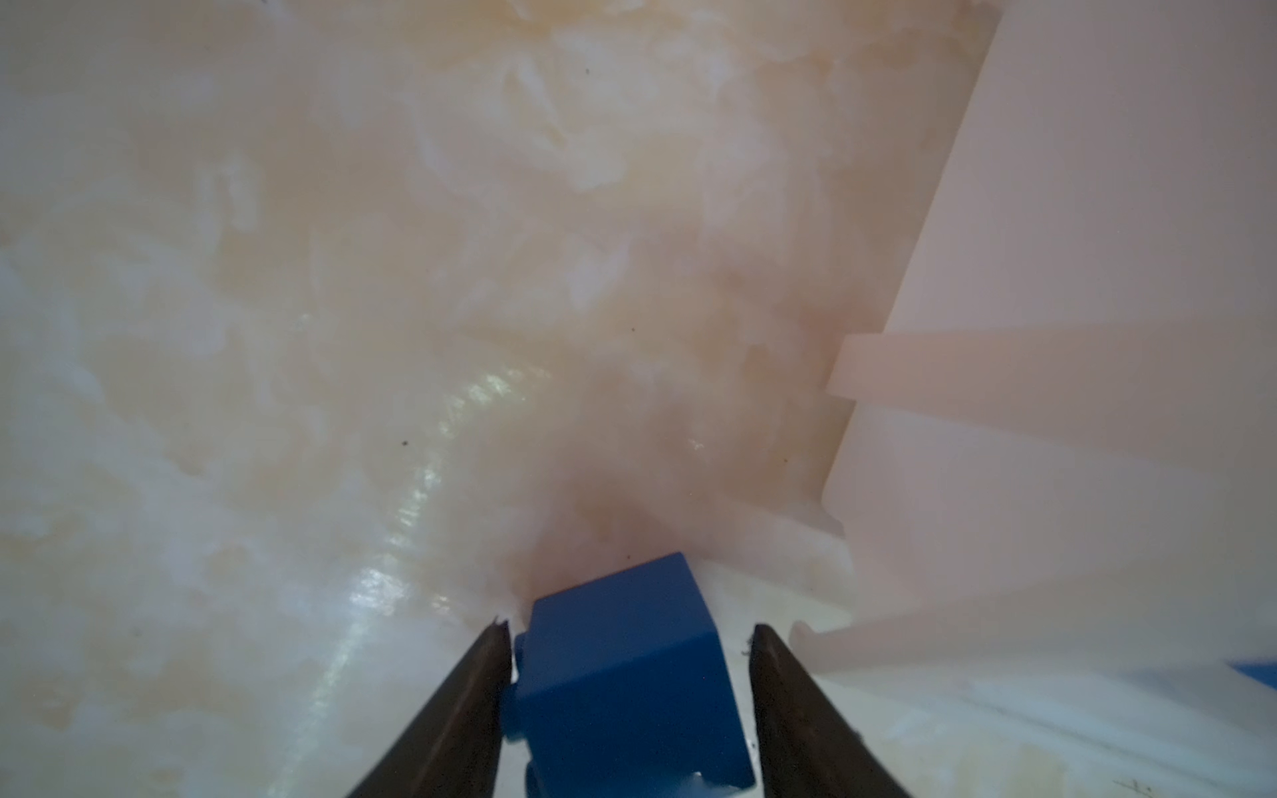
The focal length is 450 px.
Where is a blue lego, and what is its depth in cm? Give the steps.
Pixel: (618, 702)
Edge pixels: (502, 726), (725, 667)
Span in pixels = sqrt((725 - 502)**2 + (726 - 667)**2) = 231 px
Physical span ~ 4.1 cm
Depth = focal length * physical span / span in pixels = 450 * 4.1 / 231 = 8.0 cm
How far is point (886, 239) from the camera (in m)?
0.110
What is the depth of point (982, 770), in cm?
12.5
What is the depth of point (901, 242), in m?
0.111
